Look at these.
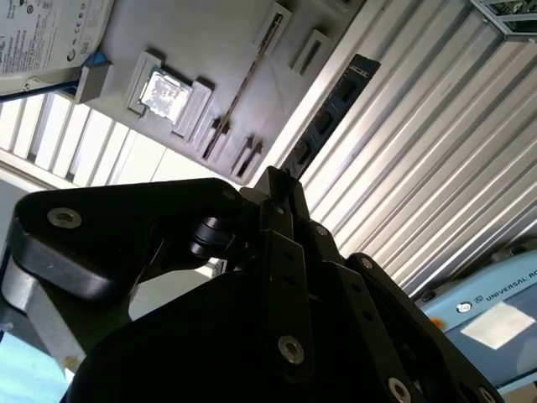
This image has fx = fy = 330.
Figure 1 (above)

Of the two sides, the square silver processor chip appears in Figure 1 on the left.
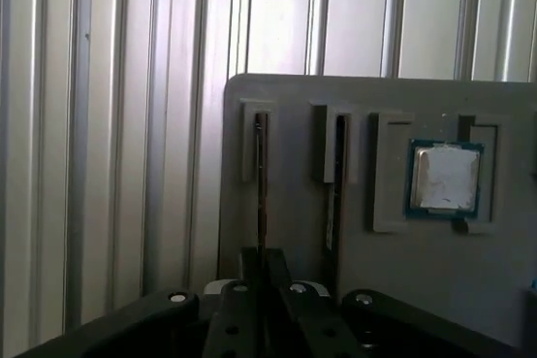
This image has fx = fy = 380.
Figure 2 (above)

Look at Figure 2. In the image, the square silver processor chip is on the right.
